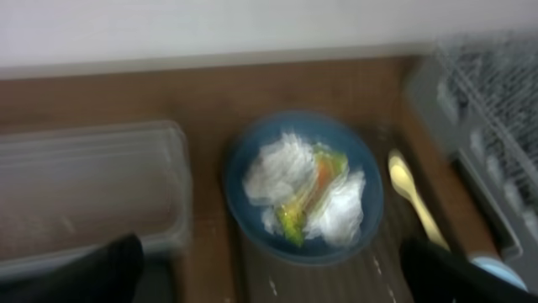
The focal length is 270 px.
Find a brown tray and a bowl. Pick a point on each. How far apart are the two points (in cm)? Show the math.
Brown tray: at (365, 279), depth ≈ 33.9 cm
Bowl: at (314, 126), depth ≈ 39.9 cm
Gap across the image ≈ 20.2 cm
Depth gap = 39.9 - 33.9 = 6.0 cm
Total distance = √(gap across the image² + depth gap²) = √(20.2² + 6.0²) = 21.1 cm
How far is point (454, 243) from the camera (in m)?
0.372
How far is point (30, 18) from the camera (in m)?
0.380
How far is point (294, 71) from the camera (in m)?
0.514
